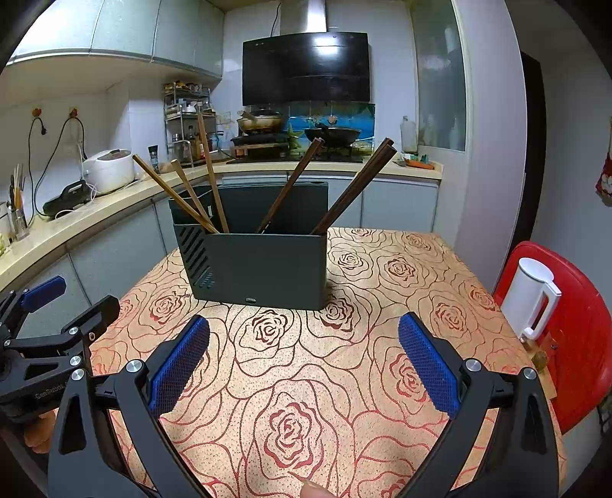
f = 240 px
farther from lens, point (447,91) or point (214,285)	Point (447,91)
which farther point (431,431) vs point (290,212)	Point (290,212)
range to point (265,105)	55 in
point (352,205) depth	44 in
